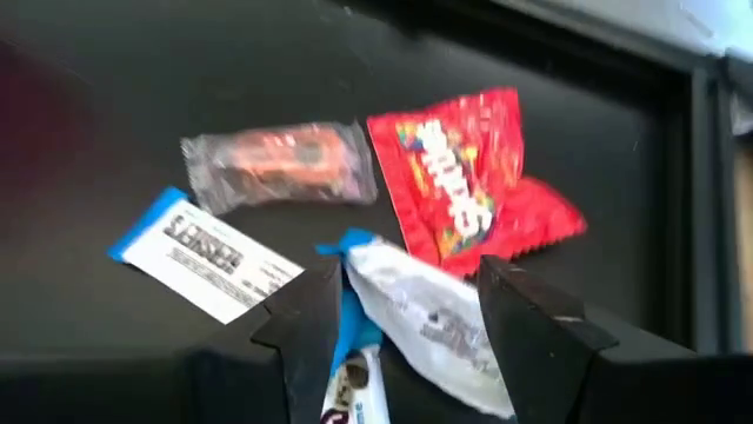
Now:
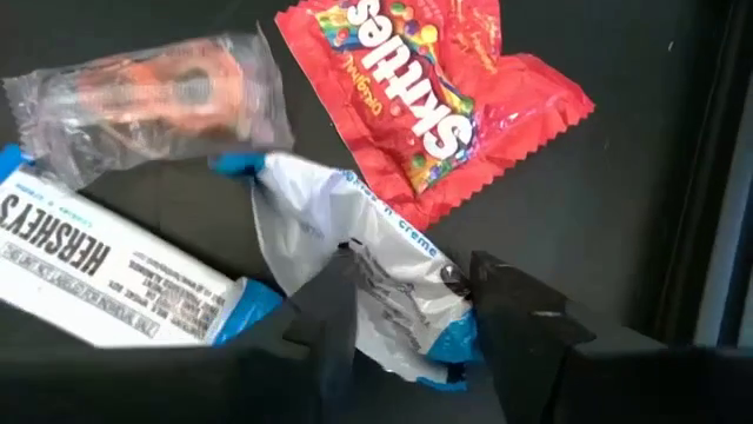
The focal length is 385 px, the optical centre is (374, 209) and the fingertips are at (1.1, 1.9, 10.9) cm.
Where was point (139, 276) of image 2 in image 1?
[266, 278]
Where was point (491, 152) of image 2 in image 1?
[504, 241]
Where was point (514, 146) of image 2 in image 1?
[522, 241]
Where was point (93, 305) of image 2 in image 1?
[230, 296]
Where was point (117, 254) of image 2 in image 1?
[248, 261]
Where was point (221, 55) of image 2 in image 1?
[331, 135]
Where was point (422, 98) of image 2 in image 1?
[459, 190]
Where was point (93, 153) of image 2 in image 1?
[237, 189]
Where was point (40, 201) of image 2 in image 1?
[199, 221]
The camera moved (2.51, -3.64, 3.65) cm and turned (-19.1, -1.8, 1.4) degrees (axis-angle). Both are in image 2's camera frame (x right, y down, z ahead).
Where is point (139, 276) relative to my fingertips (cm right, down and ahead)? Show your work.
Match in image 1: (266, 278)
Lens distortion: small
Without the rotation = (266, 278) rotated by (19.1, 1.8, -1.4) degrees = (280, 151)
Disparity in x = 280 - 139 = 141 px
Pixels from centre = 280 - 374 = -94 px
Depth = (focal length × move right - pixels from centre × move ahead) / disparity = (385 × 2.51 - (-94) × 3.65) / 141 = (966.35 - (-343.1)) / 141 = 1309.45 / 141 = 9.3 cm
Right of the camera = (x - centre x) × depth / focal length = (139 - 374) × 9.3 / 385 = -5.7 cm
Down from the camera = (y - centre y) × depth / focal length = (276 - 209) × 9.3 / 385 = 1.6 cm
Offset = (right, down, depth) - fingertips = (-5.7, 1.6, 9.3) - (1.1, 1.9, 10.9) = (-6.8, -0.3, -1.6) cm
Between the fingers? no
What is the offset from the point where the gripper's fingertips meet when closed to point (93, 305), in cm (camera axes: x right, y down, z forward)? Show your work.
Match in image 1: (230, 296)
Lens distortion: small
Without the rotation = (230, 296) rotated by (19.1, 1.8, -1.4) degrees = (247, 169)
Disparity in x = 247 - 93 = 154 px
Pixels from centre = 247 - 374 = -127 px
Depth = (focal length × move right - pixels from centre × move ahead) / disparity = (385 × 2.51 - (-127) × 3.65) / 154 = (966.35 - (-463.55)) / 154 = 1429.9 / 154 = 9.3 cm
Right of the camera = (x - centre x) × depth / focal length = (93 - 374) × 9.3 / 385 = -6.8 cm
Down from the camera = (y - centre y) × depth / focal length = (305 - 209) × 9.3 / 385 = 2.3 cm
Offset = (right, down, depth) - fingertips = (-6.8, 2.3, 9.3) - (1.1, 1.9, 10.9) = (-7.9, 0.4, -1.6) cm
Between the fingers? no
